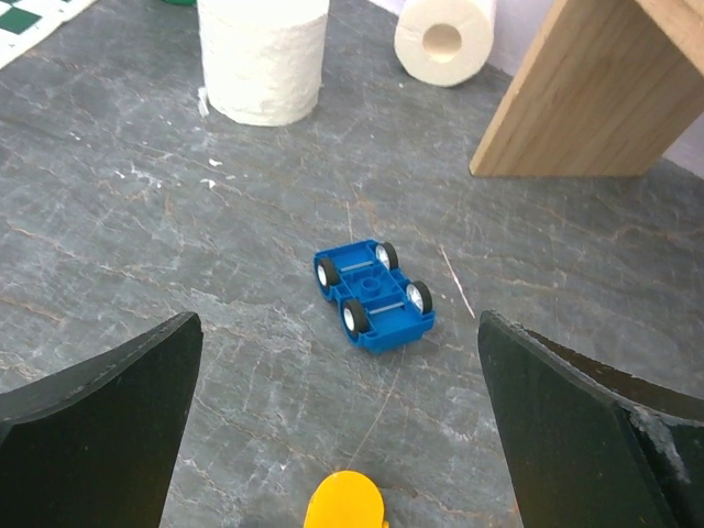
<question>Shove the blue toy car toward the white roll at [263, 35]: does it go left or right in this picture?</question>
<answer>left</answer>
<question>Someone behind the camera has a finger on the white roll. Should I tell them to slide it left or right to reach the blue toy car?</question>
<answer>right</answer>
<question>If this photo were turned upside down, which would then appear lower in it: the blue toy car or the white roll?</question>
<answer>the white roll</answer>
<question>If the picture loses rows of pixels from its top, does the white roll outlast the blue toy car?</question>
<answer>no</answer>
